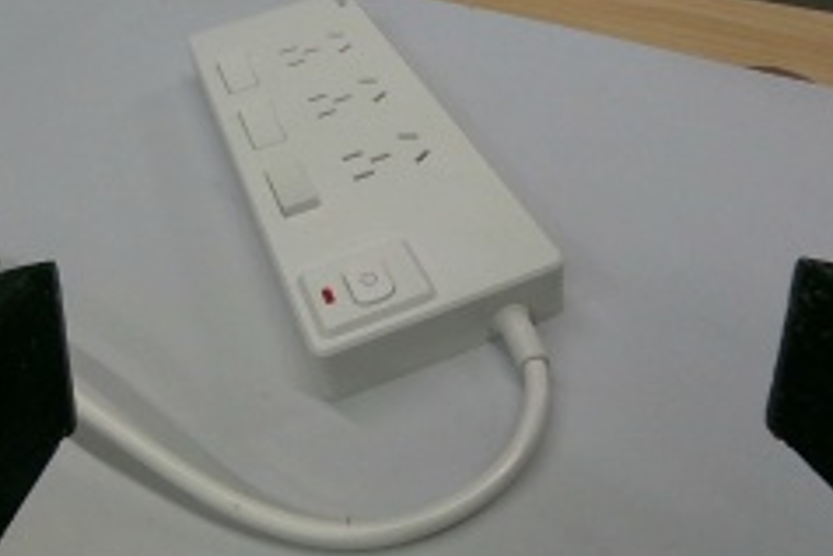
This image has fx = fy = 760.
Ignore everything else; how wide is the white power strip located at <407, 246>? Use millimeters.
Probably around 84 millimeters.
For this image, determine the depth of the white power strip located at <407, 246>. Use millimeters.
That's 252 millimeters.
